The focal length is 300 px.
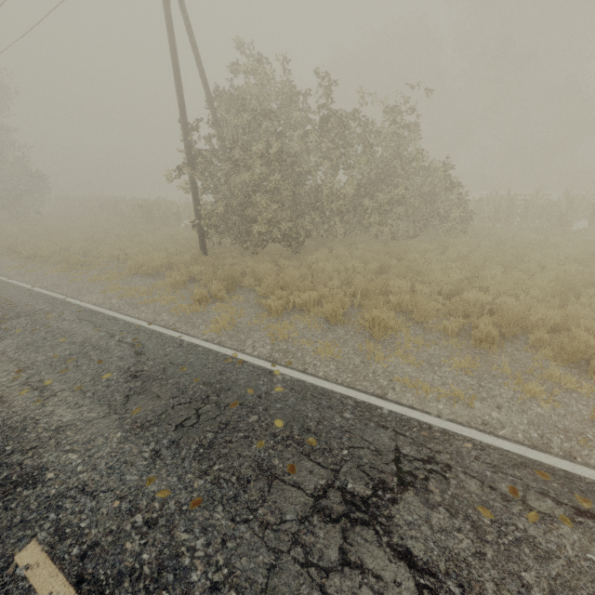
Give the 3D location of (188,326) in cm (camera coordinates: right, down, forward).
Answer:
(-275, 74, 748)

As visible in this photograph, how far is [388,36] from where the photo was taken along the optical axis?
110ft

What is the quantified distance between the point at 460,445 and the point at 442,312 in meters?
4.47

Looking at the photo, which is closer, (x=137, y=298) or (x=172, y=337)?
(x=172, y=337)

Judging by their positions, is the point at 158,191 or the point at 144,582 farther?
the point at 158,191

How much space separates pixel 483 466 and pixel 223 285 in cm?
770

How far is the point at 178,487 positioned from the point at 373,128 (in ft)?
38.8

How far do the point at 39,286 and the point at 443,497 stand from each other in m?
13.6

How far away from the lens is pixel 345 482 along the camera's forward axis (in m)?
3.43

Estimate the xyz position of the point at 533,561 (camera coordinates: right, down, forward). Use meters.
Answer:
(2.12, 2.38, 2.68)

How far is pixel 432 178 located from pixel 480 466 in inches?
493

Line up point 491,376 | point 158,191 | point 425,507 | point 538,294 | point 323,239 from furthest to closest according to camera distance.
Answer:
point 158,191
point 323,239
point 538,294
point 491,376
point 425,507

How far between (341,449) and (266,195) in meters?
9.75

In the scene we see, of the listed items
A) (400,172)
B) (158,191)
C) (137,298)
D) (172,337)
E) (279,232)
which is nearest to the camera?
(172,337)

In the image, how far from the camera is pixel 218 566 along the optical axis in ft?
9.02

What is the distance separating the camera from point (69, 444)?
4098mm

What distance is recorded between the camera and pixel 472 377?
205 inches

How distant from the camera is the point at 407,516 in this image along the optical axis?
307 cm

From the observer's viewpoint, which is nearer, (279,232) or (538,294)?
(538,294)

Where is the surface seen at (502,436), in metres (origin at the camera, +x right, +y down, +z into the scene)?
(2.78, 1.89, 4.04)
